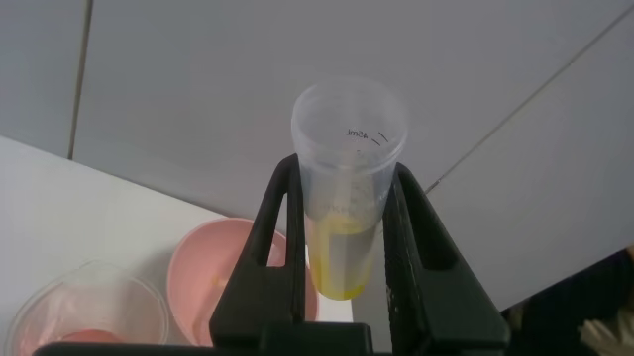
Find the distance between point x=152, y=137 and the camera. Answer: 34.7cm from the camera.
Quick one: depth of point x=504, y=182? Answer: The camera is 40.0cm from point x=504, y=182.
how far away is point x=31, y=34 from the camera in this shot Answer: I'd say 27.5cm.
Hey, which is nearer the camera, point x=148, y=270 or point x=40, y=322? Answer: Point x=40, y=322, it seems.
